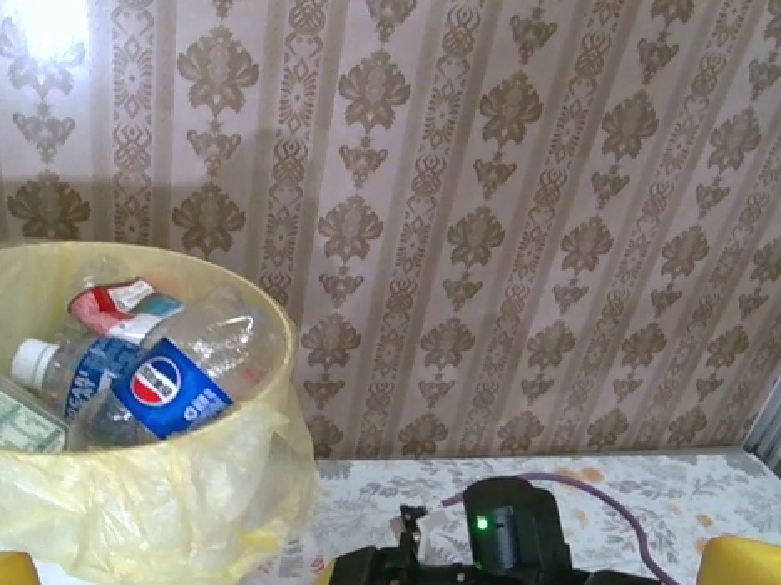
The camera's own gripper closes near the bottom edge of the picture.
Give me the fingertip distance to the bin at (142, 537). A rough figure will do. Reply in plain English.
Straight-line range from the fingertips to the bin at (142, 537): 267 mm.
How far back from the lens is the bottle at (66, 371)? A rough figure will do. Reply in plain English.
The depth at the bottle at (66, 371) is 408 mm.
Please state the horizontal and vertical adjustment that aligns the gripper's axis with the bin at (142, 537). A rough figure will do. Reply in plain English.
The alignment correction needed for the bin at (142, 537) in the tool frame is 108 mm left and 162 mm down.
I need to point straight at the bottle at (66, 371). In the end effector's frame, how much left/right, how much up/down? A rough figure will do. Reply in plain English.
Aligning the claw with the bottle at (66, 371) in the gripper frame takes 183 mm left and 125 mm down.
